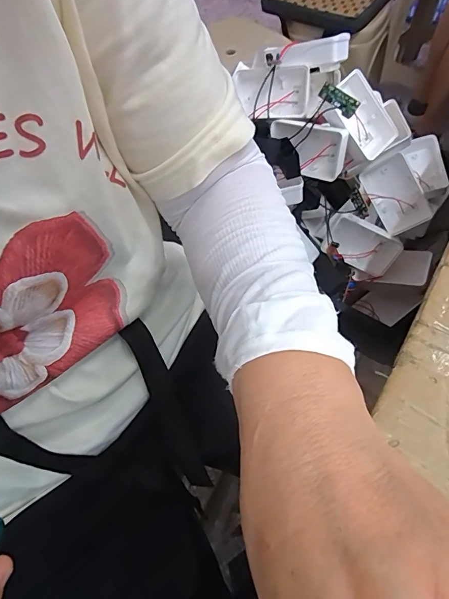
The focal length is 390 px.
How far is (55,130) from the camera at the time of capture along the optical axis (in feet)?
0.604

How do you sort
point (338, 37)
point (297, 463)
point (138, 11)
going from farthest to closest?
1. point (338, 37)
2. point (138, 11)
3. point (297, 463)

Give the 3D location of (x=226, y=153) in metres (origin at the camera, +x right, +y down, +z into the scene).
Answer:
(0.001, -0.089, 0.239)

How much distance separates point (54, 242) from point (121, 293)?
0.270 feet

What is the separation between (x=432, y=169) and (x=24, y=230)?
0.562 metres

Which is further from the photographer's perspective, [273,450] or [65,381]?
[65,381]

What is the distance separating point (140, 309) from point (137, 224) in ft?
0.214

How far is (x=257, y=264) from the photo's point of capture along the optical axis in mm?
206

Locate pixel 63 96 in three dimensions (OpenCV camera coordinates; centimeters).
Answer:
(-7.3, -9.2, 17.9)

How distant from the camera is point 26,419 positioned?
27.6 centimetres

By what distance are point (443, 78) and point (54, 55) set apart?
4.368 feet

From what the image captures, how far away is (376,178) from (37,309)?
43.7cm

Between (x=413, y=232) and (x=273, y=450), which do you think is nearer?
(x=273, y=450)

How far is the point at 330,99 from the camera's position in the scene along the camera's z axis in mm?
417

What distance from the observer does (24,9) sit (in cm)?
15.9

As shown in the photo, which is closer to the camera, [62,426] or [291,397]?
[291,397]

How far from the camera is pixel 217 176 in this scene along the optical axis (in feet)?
0.826

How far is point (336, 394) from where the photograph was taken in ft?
0.499

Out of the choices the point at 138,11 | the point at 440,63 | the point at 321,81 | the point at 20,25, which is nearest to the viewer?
the point at 20,25

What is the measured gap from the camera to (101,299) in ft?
0.896

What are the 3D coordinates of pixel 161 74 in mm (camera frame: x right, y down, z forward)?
(-33, -119, 207)

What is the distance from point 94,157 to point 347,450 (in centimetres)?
18.0

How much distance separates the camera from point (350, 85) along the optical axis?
0.450 meters
